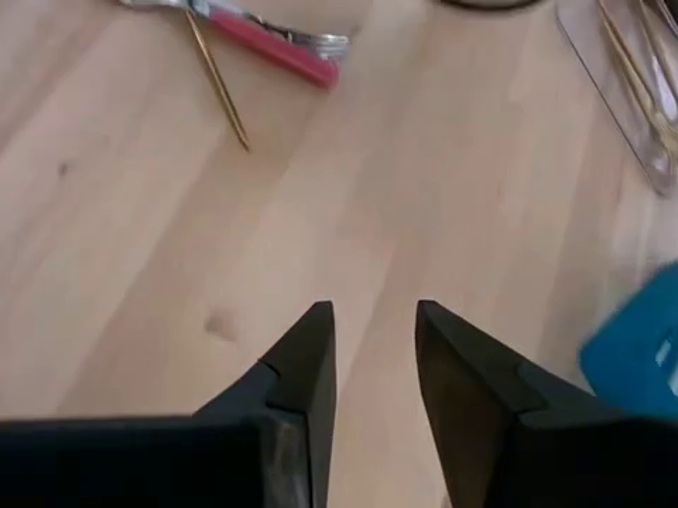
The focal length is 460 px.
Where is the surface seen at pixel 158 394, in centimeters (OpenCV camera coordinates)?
(-9.8, 7.6, 24.5)

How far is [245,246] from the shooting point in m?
0.28

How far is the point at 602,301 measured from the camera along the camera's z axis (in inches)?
15.56

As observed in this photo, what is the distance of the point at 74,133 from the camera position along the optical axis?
0.26 meters

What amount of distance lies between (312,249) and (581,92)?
32.9 cm

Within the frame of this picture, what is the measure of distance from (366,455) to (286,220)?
15.5cm

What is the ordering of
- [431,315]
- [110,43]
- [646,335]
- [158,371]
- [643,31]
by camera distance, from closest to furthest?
[431,315], [158,371], [110,43], [646,335], [643,31]

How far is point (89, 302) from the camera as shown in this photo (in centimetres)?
24.2

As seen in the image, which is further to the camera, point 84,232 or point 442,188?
point 442,188

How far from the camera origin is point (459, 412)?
77 mm

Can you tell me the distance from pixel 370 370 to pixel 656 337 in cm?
20.9

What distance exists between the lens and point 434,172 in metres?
0.35

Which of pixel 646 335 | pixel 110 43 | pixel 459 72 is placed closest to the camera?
pixel 110 43

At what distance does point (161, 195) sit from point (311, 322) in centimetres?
21.0

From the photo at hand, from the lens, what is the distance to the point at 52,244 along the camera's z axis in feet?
0.79

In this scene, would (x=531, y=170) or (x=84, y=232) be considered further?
(x=531, y=170)

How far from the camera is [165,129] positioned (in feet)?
0.91

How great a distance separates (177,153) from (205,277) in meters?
0.08

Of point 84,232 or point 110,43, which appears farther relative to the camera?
point 110,43

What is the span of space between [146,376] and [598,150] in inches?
16.98

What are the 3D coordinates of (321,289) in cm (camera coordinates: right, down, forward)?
(-1.2, 2.3, 29.6)

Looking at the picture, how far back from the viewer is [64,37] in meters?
0.27

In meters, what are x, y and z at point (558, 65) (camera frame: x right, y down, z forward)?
(0.211, -0.181, 0.443)
